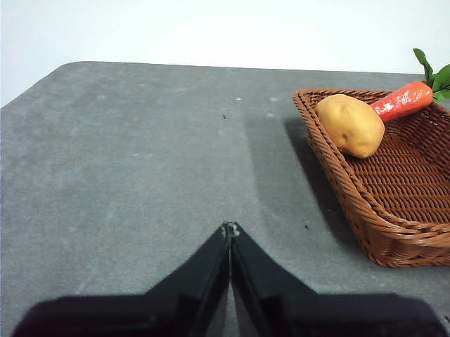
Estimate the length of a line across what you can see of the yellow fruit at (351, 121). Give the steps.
True size ≈ 8.7 cm
Edge pixels: (331, 95), (374, 153)
Size in pixels = √((374 - 331)² + (153 - 95)²) = 72 px
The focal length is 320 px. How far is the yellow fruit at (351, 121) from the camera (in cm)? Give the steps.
Depth = focal length · true size / size in pixels = 320 · 8.7 / 72 = 38.7 cm
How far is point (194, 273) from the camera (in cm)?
8.9
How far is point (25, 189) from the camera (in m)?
0.324
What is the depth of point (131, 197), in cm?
32.2
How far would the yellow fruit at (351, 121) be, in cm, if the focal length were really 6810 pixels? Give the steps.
Depth = focal length · true size / size in pixels = 6810 · 8.7 / 72 = 822.9 cm
